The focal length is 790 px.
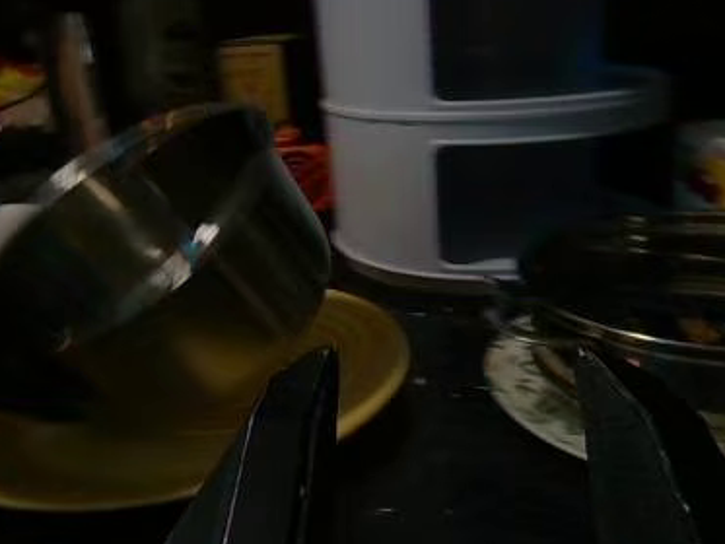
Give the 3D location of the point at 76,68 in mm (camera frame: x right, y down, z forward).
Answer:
(-261, -187, 727)

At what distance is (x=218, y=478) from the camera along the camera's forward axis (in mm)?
80

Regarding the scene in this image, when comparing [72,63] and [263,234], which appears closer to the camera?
[263,234]

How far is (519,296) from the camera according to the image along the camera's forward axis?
328 millimetres

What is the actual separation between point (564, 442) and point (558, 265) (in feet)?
0.31

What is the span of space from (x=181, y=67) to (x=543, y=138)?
438 mm

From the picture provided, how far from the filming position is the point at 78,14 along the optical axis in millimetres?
704

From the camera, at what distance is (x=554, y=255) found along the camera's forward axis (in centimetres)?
37.3

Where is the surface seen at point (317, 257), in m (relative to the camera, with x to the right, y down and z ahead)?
(-0.018, -0.006, 0.318)

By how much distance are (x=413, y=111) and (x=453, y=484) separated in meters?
0.24

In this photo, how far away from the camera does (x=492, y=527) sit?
0.27 metres

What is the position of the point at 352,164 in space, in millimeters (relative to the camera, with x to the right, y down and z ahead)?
(-6, -71, 513)

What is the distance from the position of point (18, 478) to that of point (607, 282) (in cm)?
26.9

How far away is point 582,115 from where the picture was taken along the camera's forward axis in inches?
17.44

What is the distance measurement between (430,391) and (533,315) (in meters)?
0.07

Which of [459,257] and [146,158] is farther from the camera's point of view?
[459,257]

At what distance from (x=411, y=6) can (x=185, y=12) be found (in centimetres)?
38.8

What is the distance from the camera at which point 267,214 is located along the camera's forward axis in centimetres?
28.9

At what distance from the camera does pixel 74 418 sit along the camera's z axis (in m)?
0.31

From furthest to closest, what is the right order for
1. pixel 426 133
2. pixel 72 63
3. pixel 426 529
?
pixel 72 63 → pixel 426 133 → pixel 426 529

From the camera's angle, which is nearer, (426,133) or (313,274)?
(313,274)

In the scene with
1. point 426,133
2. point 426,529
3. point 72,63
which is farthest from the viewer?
point 72,63

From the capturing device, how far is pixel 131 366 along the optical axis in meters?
0.28
